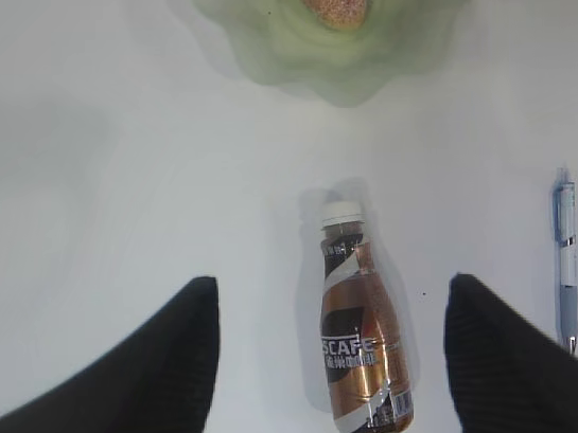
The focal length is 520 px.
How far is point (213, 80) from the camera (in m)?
0.439
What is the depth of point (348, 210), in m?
0.392
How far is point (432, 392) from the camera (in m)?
0.412
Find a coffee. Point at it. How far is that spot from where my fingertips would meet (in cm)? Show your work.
Where the fingertips would meet: at (332, 312), depth: about 12.0 cm
Coffee: at (364, 336), depth: about 36.1 cm
Ahead = object depth - fingertip depth = 36.1 - 12.0 = 24.1 cm
Right of the fingertips: about 2.7 cm
Down from the fingertips: about 7.9 cm
Distance = sqrt(ahead^2 + right^2 + down^2) = sqrt(24.1^2 + 2.7^2 + 7.9^2) = 25.5 cm
